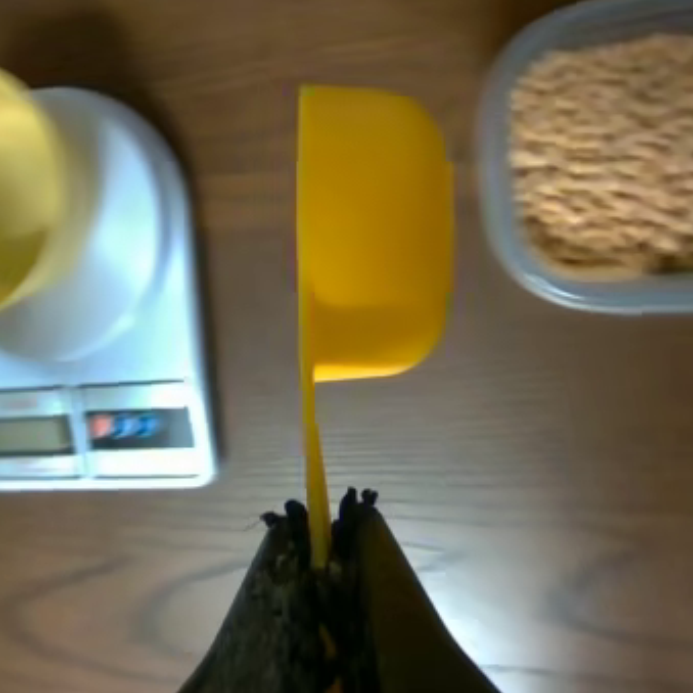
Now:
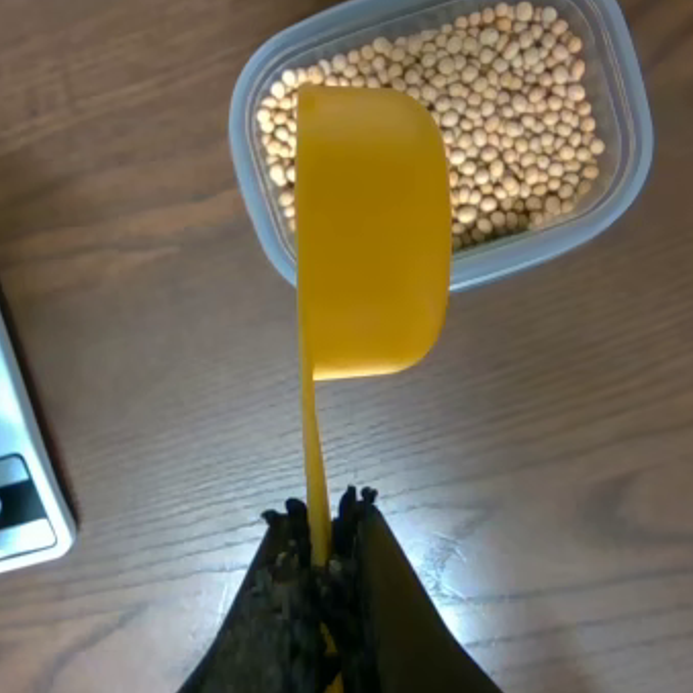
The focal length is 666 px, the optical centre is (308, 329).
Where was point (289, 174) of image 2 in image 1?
[527, 158]
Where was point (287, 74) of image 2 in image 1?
[547, 55]
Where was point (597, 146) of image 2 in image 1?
out of view
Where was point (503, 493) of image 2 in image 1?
[663, 533]
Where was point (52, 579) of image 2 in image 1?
[184, 506]
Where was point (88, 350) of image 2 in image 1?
[268, 296]
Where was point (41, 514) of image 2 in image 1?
[190, 443]
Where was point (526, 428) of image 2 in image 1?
out of view
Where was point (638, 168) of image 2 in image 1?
out of view
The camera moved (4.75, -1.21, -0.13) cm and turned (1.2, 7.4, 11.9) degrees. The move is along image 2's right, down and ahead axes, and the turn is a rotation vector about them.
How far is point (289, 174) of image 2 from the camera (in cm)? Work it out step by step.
Same point in image 1: (527, 158)
Lens distortion: small
With the camera's turn undone = (527, 158) rotated by (-1.2, -7.4, -11.9) degrees = (398, 146)
Disparity in x = 398 - 289 = 109 px
Pixels from centre = 398 - 308 = 90 px
Depth = (focal length × move right - pixels from centre × move ahead) / disparity = (666 × 4.75 - 90 × (-0.13)) / 109 = (3163.5 - (-11.7)) / 109 = 3175.2 / 109 = 29.1 cm
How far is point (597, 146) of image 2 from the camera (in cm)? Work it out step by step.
Same point in image 1: out of view, so can't triangulate
Depth by eye ≈ 27.4 cm
